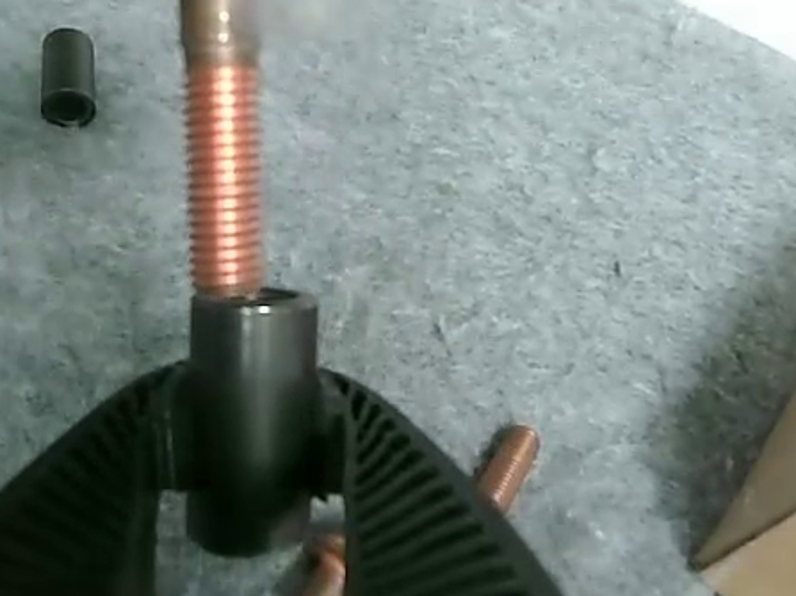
breadth of the spare sleeve at (70, 77) (cm):
1.7
more distant of the black sleeve at (253, 394) / the spare sleeve at (70, 77):
spare sleeve
the black sleeve at (253, 394) / the spare sleeve at (70, 77) distance (cm):
18.1
